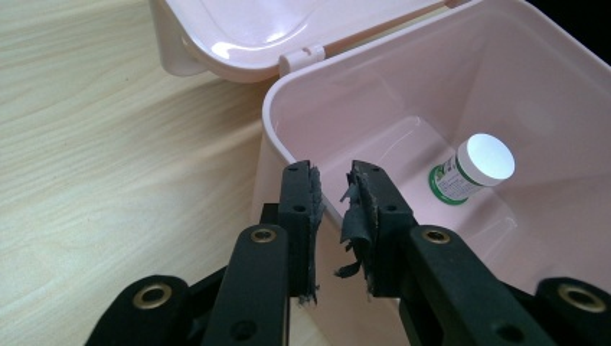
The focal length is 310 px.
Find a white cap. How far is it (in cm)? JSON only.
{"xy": [486, 162], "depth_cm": 23.1}
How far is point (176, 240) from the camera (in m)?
0.211
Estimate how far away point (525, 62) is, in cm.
22.6
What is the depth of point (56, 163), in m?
0.217
